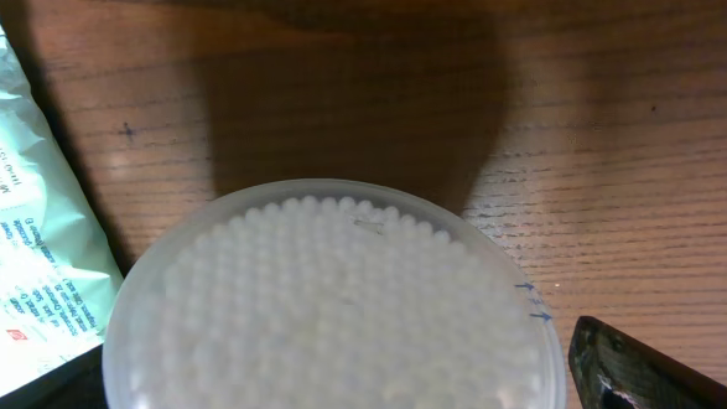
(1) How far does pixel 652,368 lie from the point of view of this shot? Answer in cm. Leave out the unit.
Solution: 7.4
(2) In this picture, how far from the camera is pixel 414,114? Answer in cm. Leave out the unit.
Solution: 9.8
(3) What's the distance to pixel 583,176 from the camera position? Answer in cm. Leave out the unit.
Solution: 10.4
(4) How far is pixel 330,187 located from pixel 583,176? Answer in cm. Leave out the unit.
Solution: 6.6
